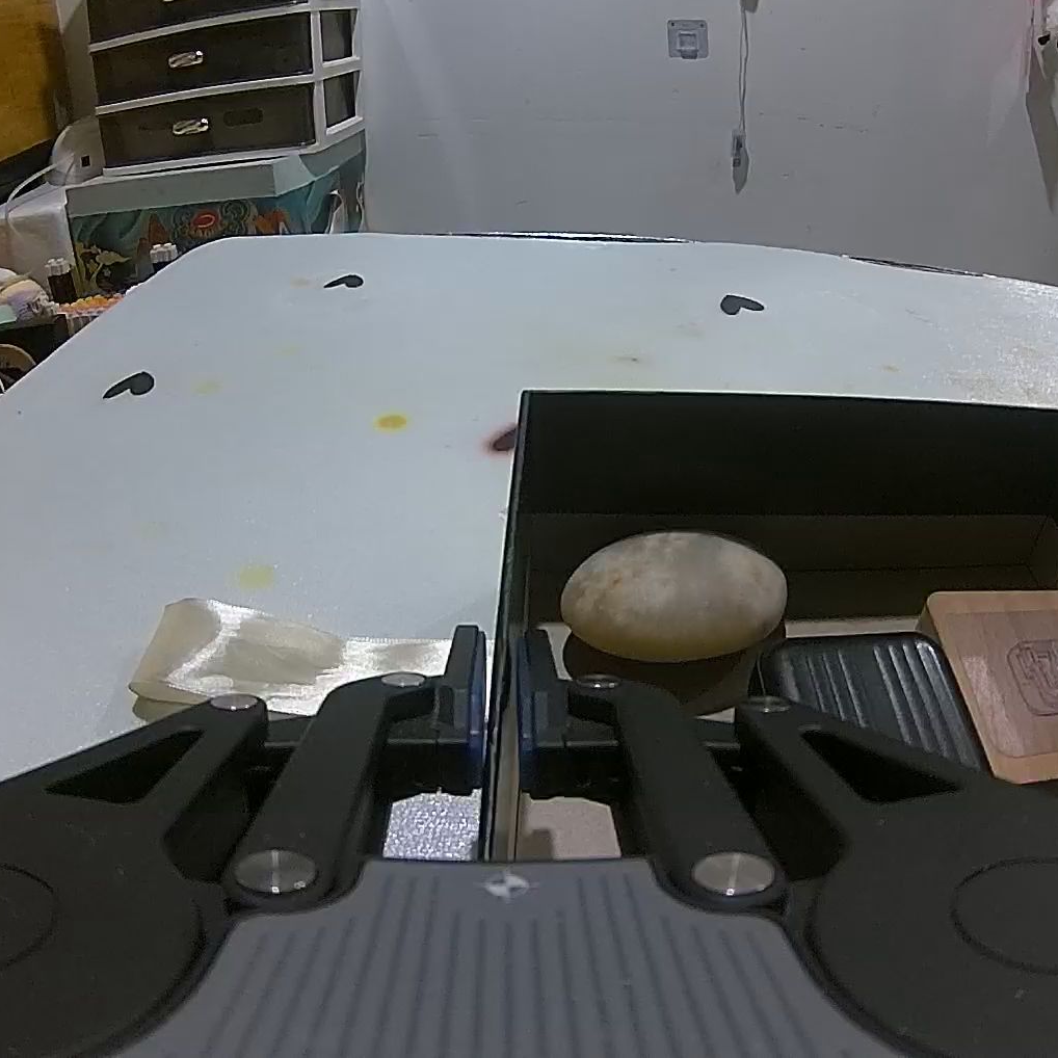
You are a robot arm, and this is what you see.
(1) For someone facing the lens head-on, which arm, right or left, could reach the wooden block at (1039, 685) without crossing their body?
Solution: left
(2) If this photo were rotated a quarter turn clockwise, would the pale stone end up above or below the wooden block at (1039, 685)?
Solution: above
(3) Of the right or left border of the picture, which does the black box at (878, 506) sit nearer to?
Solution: right
